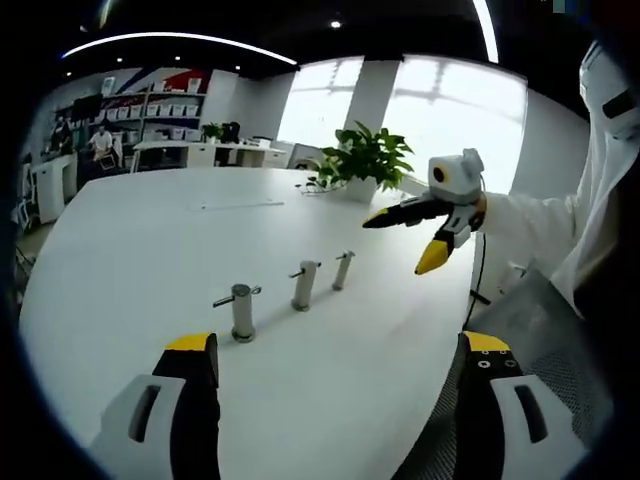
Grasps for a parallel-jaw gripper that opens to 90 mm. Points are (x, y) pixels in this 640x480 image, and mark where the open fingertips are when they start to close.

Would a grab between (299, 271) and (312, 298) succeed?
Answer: Yes

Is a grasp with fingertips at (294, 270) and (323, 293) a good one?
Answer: Yes

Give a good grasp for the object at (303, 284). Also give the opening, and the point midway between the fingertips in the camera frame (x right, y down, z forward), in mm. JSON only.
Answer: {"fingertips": [[291, 270], [316, 298]], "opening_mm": 57, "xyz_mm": [-37, 48, 254]}

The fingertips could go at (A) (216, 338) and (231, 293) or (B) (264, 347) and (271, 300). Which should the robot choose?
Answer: A

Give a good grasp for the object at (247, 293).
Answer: [[205, 320], [268, 307]]

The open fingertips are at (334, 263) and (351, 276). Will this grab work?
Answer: Yes

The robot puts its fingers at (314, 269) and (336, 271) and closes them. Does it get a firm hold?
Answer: No

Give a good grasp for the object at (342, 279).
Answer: [[331, 265], [354, 274]]

